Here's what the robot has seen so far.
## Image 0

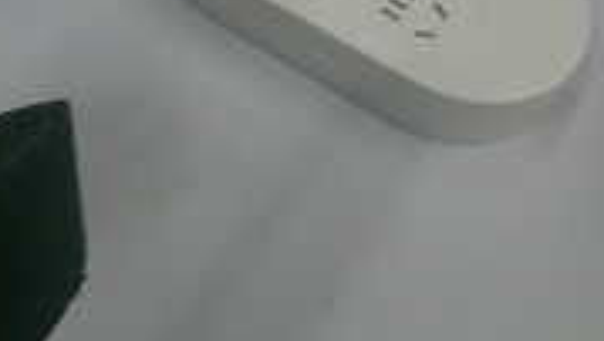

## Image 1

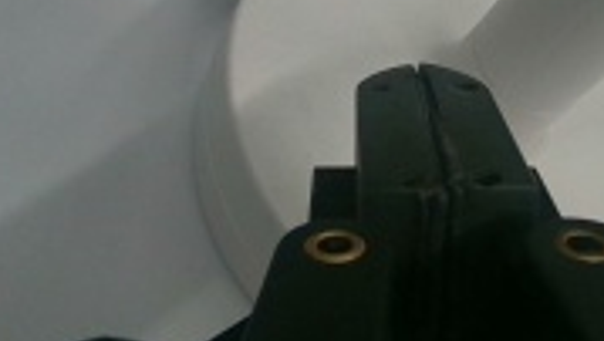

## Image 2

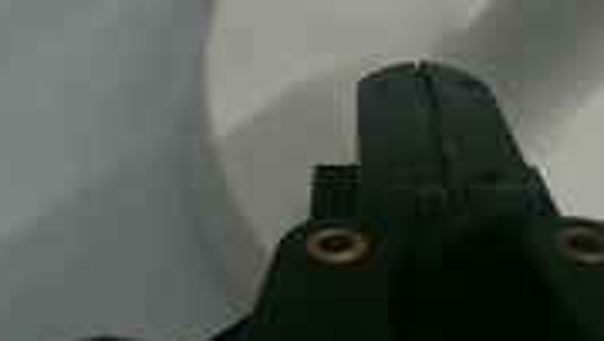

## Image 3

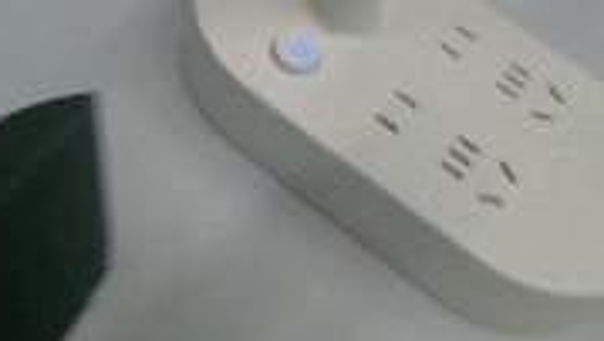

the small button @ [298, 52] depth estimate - 23.0 centimetres.
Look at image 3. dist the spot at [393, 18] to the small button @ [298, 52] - 4.2 centimetres.
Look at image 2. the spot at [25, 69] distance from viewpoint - 13.9 centimetres.
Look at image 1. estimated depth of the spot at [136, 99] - 15.3 centimetres.
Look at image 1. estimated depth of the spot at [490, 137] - 8.5 centimetres.
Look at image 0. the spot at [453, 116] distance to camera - 25.7 centimetres.
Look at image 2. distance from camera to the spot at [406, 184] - 7.7 centimetres.
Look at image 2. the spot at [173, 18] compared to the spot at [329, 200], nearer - The spot at [329, 200].
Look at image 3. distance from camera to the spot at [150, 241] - 22.1 centimetres.
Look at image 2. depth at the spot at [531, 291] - 7.1 centimetres.
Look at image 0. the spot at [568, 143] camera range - 28.0 centimetres.
